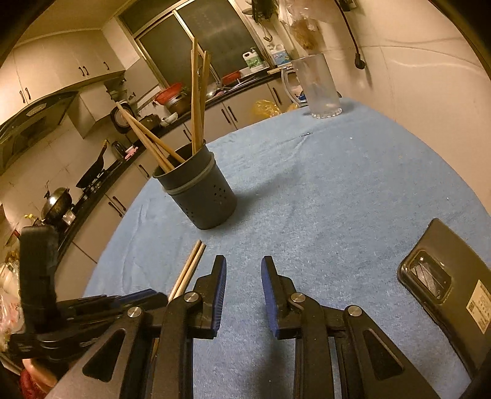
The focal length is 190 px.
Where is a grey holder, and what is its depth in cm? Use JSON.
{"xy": [196, 184], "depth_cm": 21.4}
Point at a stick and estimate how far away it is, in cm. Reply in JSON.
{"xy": [198, 243], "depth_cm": 24.4}
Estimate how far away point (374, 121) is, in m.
0.269
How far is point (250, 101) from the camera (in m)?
1.230
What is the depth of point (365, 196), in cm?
17.6
